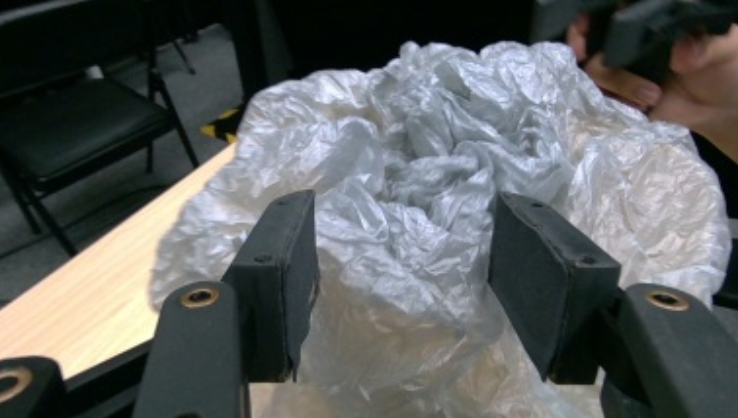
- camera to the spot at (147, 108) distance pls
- 1.213 metres
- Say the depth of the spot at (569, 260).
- 0.074 metres
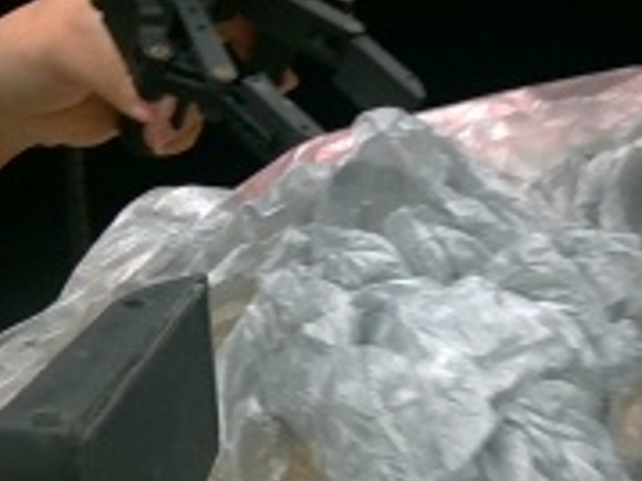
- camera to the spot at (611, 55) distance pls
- 1.318 metres
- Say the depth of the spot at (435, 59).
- 1.262 metres
